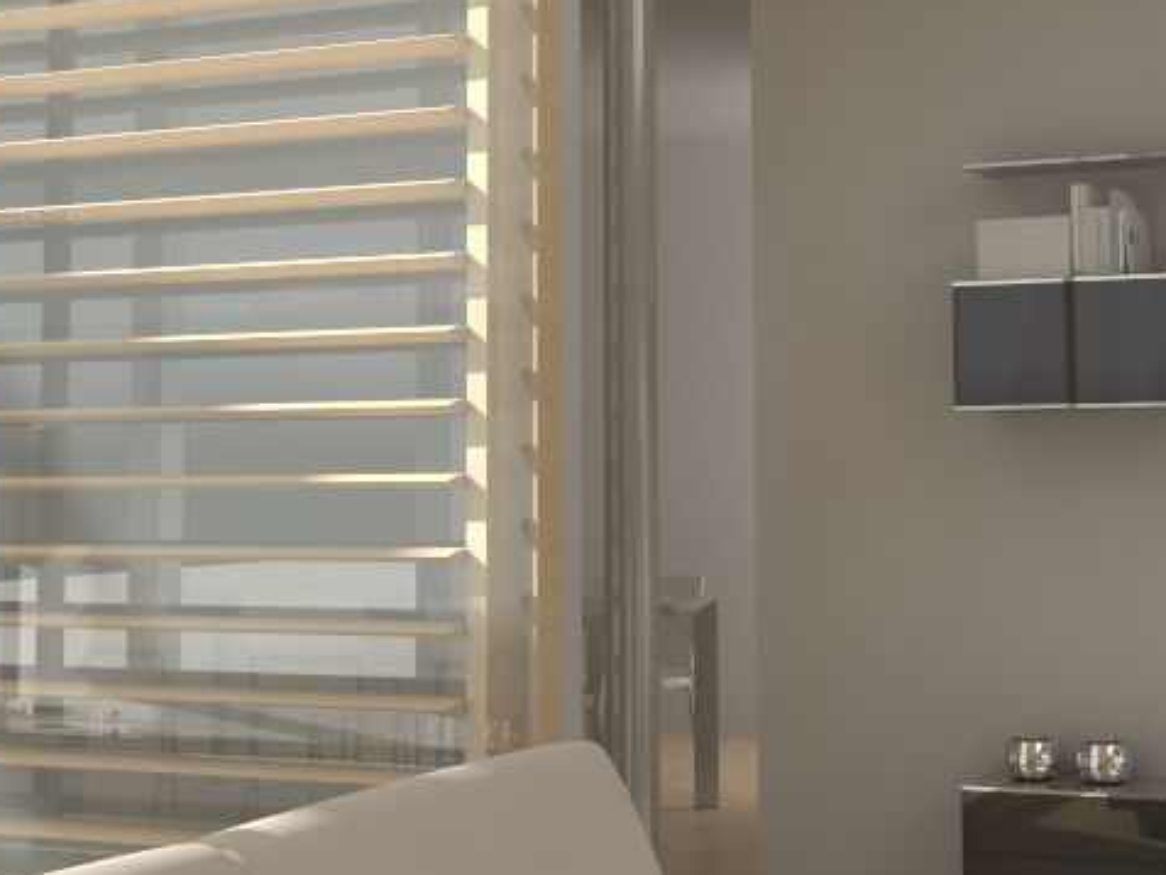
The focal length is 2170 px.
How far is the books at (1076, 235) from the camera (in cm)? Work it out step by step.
Edges: (1077, 183), (1074, 276)
Actual span: about 22.6 cm
Span in the image = sqrt((1077 - 1074)^2 + (276 - 183)^2) = 93 px
Distance from the camera = focal length * actual span / span in the image = 2170 * 22.6 / 93 = 527.3 cm
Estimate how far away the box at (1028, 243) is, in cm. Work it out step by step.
Edges: (977, 249), (1071, 247)
Actual span: about 23.1 cm
Span in the image = sqrt((1071 - 977)^2 + (249 - 247)^2) = 94 px
Distance from the camera = focal length * actual span / span in the image = 2170 * 23.1 / 94 = 533.3 cm
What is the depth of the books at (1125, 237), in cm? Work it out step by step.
Edges: (1126, 191), (1126, 274)
Actual span: about 20.2 cm
Span in the image = 274 - 191 = 83 px
Distance from the camera = focal length * actual span / span in the image = 2170 * 20.2 / 83 = 528.1 cm
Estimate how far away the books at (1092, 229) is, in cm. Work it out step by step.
Edges: (1090, 185), (1093, 275)
Actual span: about 22.0 cm
Span in the image = sqrt((1093 - 1090)^2 + (275 - 185)^2) = 90 px
Distance from the camera = focal length * actual span / span in the image = 2170 * 22.0 / 90 = 530.4 cm
